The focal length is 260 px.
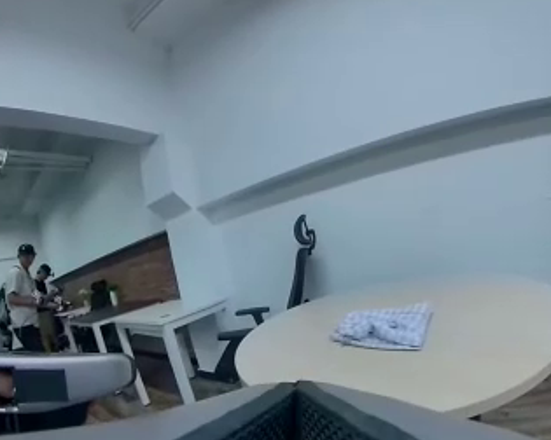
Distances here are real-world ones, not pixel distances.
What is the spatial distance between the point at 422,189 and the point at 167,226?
6.701 feet

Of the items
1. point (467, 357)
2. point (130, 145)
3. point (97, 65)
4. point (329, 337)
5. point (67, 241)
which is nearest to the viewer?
point (467, 357)

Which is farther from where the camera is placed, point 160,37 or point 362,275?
point 160,37

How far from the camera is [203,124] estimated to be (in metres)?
2.08

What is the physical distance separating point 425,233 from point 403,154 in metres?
0.48

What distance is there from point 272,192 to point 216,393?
1.62 m

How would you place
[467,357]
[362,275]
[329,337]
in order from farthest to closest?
[362,275]
[329,337]
[467,357]

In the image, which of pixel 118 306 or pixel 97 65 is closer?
pixel 97 65

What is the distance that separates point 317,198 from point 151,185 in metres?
1.40

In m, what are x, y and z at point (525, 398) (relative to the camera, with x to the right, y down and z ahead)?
(1.253, 0.872, 0.810)

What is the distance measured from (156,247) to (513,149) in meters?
3.10

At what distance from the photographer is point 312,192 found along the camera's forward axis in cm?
173.6

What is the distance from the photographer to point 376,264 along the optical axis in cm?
150.0

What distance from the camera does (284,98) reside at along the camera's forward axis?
1691 millimetres

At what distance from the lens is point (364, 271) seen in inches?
60.64

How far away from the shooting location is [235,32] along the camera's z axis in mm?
1929

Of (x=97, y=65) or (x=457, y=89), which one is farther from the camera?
(x=97, y=65)

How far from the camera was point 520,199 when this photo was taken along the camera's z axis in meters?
1.08

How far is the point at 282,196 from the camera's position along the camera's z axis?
1.86 meters

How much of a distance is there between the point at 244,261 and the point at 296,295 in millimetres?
806

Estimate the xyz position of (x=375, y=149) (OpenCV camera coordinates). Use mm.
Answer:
(593, -437, 1520)

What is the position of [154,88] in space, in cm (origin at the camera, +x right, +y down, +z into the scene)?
(-106.6, -117.5, 216.8)

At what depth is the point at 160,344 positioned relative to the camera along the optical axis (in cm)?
280.5
